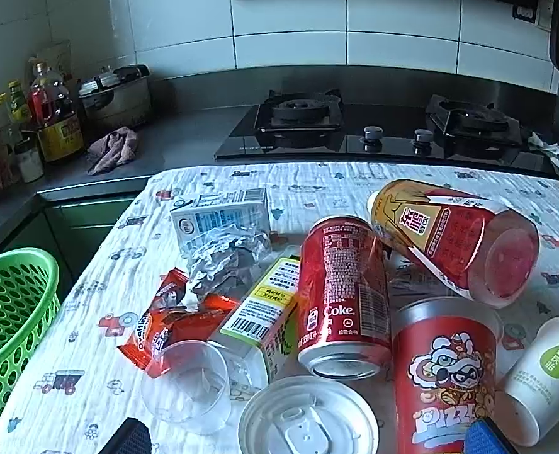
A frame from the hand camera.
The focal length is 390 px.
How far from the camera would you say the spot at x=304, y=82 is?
109.0 centimetres

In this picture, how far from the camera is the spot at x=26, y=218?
75.0 centimetres

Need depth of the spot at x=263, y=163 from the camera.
71.6 centimetres

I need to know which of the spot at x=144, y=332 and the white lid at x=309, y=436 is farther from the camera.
the spot at x=144, y=332

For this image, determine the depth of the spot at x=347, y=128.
87.2 centimetres

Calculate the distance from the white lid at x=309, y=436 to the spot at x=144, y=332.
16.0 centimetres

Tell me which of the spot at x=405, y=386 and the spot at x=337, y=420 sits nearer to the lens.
the spot at x=405, y=386

